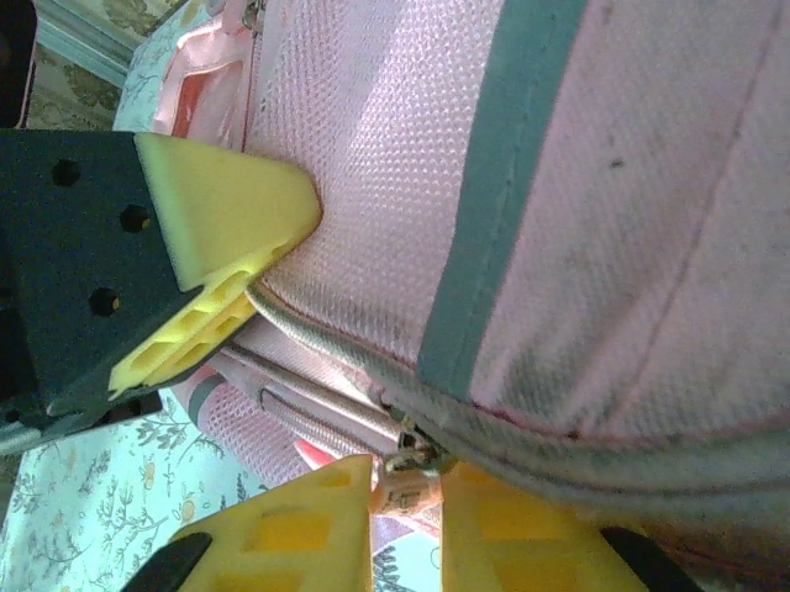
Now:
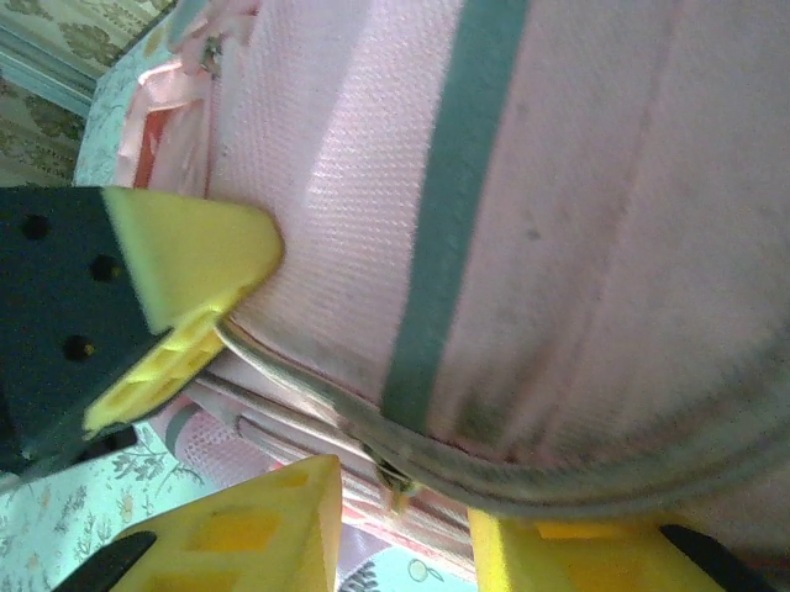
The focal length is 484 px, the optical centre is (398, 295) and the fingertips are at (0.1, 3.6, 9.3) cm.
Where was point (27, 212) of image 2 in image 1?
[57, 156]
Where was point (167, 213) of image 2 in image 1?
[202, 164]
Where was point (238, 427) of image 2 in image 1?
[262, 400]
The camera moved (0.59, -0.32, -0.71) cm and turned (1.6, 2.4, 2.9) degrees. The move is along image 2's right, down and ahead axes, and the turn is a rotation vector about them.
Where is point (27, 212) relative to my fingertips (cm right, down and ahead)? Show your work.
Same point in image 1: (57, 156)
Lens distortion: too large to triangulate
Depth by eye ~ 10.1 cm
Right of the camera ~ -7.9 cm
Down from the camera ~ -1.8 cm
From the fingertips = (right, down, depth) - fingertips = (-7.9, -1.8, 10.1) - (0.1, 3.6, 9.3) = (-8.0, -5.4, 0.8) cm
Between the fingers? no
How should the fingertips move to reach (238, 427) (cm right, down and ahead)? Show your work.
Same point in image 1: (262, 400)
Lens distortion: small
Without the rotation = (262, 400) rotated by (-1.6, -2.4, -2.9) degrees = (245, 423)
Disparity in x = 245 - 238 = 7 px, too small to triangulate
Depth by eye ~ 14.2 cm
Right of the camera = (x - centre x) * depth / focal length = (238 - 398) * 14.2 / 484 = -4.7 cm
Down from the camera = (y - centre y) * depth / focal length = (427 - 295) * 14.2 / 484 = 3.9 cm
From the fingertips = (right, down, depth) - fingertips = (-4.7, 3.9, 14.2) - (0.1, 3.6, 9.3) = (-4.8, 0.3, 4.9) cm
Between the fingers? no
